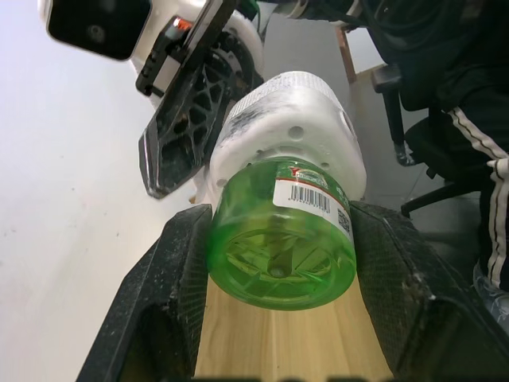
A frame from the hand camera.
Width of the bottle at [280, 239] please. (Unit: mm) About 39 millimeters.
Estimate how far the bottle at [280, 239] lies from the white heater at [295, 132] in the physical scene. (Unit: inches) 1.5 inches
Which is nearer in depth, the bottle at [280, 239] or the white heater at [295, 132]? The bottle, it seems.
